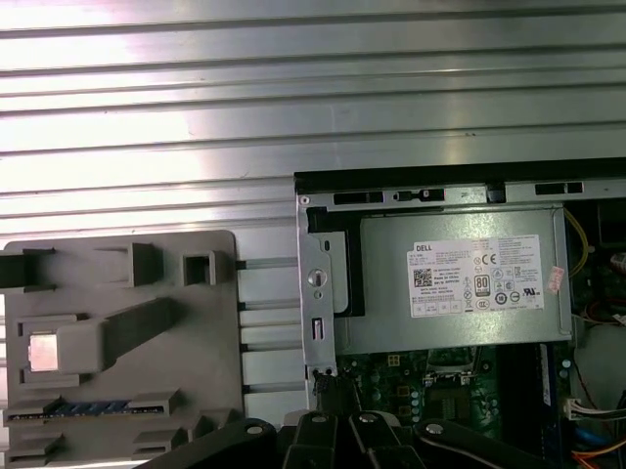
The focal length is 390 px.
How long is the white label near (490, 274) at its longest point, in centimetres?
about 7.6cm
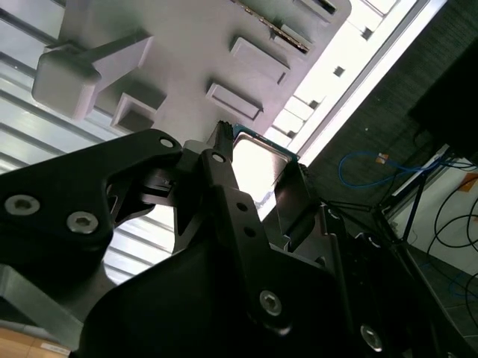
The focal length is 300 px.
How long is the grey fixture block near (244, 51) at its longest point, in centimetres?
about 5.5cm
